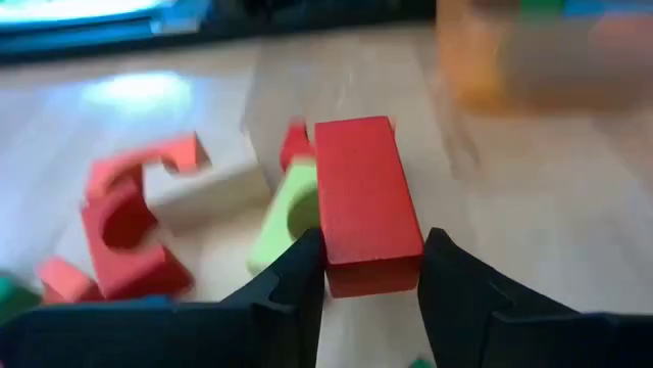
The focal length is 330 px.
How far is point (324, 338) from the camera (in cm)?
14.1
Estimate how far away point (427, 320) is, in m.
0.090
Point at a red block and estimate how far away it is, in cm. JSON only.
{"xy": [368, 219], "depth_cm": 10.2}
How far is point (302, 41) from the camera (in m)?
0.314
